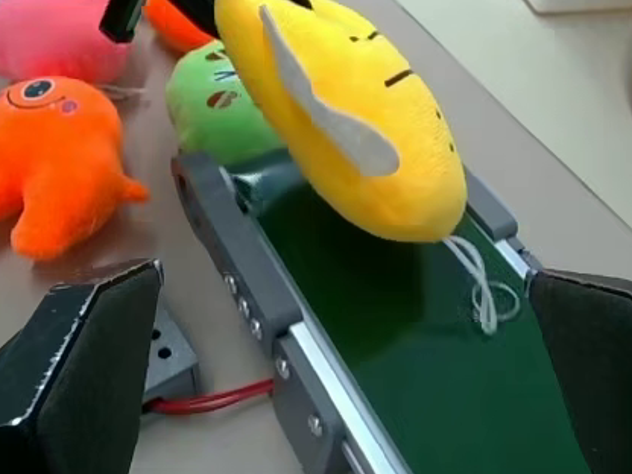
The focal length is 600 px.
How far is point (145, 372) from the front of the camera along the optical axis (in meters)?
0.091

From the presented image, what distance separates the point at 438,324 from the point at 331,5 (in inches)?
4.62

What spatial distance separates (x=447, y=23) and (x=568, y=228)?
0.642 ft

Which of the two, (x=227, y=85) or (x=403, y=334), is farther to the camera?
(x=227, y=85)

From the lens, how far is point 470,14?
17.75 inches

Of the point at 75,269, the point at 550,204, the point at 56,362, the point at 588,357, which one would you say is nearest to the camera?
the point at 56,362

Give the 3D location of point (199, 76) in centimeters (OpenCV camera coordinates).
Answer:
(-5.9, -8.1, 30.6)

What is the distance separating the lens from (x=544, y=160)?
0.356 metres

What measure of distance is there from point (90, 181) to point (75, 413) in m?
0.229

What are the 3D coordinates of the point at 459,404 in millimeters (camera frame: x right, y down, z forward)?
(47, 55, 196)

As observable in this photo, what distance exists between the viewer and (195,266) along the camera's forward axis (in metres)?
0.286

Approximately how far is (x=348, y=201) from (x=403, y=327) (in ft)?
0.166

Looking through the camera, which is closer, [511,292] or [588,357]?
[588,357]

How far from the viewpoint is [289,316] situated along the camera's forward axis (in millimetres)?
209

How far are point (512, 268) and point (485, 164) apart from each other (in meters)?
0.126

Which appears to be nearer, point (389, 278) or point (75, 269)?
point (389, 278)

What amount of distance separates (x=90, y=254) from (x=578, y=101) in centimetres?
31.4

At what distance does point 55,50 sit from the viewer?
316 millimetres

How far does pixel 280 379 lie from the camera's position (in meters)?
0.223

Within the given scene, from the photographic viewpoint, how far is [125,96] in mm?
356

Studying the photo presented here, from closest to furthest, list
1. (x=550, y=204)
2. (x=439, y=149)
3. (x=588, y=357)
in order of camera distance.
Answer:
(x=588, y=357) < (x=439, y=149) < (x=550, y=204)

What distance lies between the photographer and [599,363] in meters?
0.082

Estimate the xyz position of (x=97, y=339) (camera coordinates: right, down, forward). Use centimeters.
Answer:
(-2.6, 1.2, 7.1)
